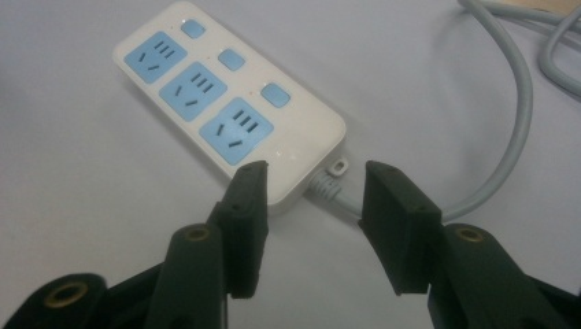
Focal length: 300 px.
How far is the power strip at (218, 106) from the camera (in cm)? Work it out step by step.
True size ≈ 7.1 cm
Edges: (193, 140), (259, 54)
Apparent size = √((259 - 193)² + (140 - 54)²) = 108 px
Distance from the camera = focal length × true size / apparent size = 300 × 7.1 / 108 = 19.7 cm
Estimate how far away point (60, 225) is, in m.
0.195
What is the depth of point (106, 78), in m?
0.235
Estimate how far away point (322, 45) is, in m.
0.231
